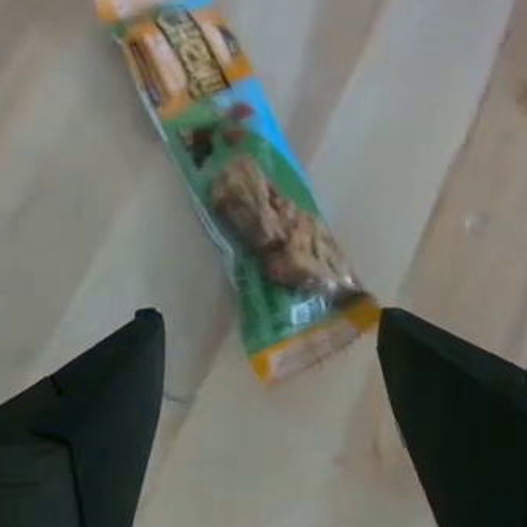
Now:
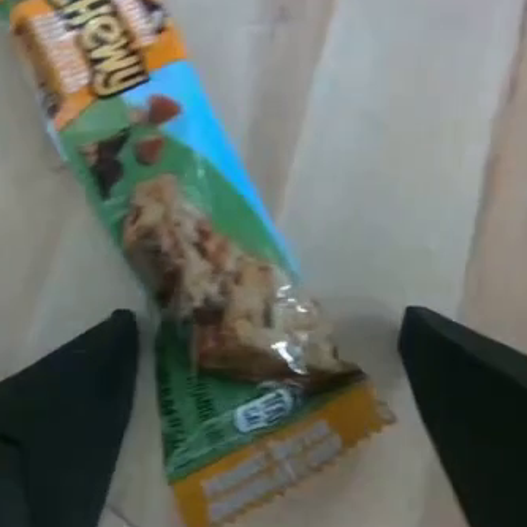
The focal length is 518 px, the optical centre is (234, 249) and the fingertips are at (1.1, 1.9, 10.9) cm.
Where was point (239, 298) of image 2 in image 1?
[296, 236]
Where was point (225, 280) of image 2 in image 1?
[287, 225]
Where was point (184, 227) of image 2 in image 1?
[260, 188]
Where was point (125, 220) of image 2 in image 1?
[215, 181]
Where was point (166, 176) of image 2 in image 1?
[247, 154]
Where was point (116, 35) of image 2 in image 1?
[203, 54]
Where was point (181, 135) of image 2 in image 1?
[255, 127]
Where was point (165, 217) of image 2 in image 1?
[246, 181]
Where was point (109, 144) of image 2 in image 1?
[202, 131]
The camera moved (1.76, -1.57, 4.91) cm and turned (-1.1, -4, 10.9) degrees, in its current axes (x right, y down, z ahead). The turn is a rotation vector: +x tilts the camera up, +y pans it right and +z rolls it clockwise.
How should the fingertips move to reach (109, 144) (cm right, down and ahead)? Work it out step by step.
Match in image 1: (202, 131)
Lens distortion: small
Corrected for the turn = (202, 131) rotated by (1.1, 4, -10.9) degrees = (215, 126)
Parallax in x = 215 − 109 = 106 px
Pixels from centre = 215 − 234 = -19 px
Depth = (focal length × move right − pixels from centre × move ahead) ÷ parallax = (518 × 1.76 − (-19) × 4.91) ÷ 106 = (911.68 − (-93.29)) ÷ 106 = 1004.97 ÷ 106 = 9.5 cm
Right of the camera = (x − centre x) × depth ÷ focal length = (109 − 234) × 9.5 ÷ 518 = -2.3 cm
Down from the camera = (y − centre y) × depth ÷ focal length = (144 − 249) × 9.5 ÷ 518 = -1.9 cm
Offset = (right, down, depth) − fingertips = (-2.3, -1.9, 9.5) − (1.1, 1.9, 10.9) = (-3.4, -3.8, -1.4) cm
Between the fingers? no
